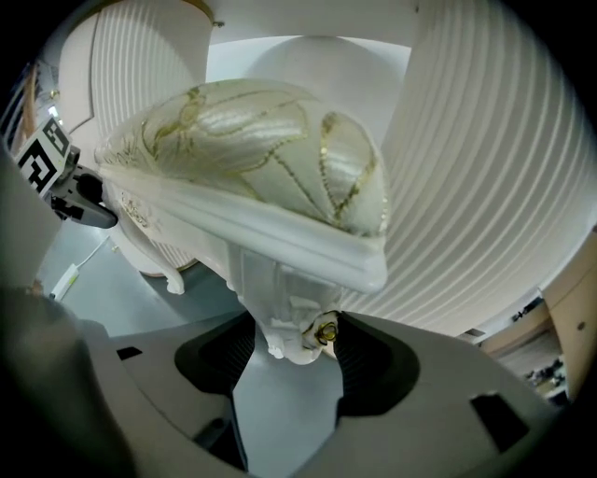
What distance is the point at (414, 160) from the camera at?
24.1cm
What distance is the point at (400, 193) from the camera at?
30.1cm
Taking depth into account, what's the distance between the point at (400, 193) and the point at (414, 160)?
8.9cm
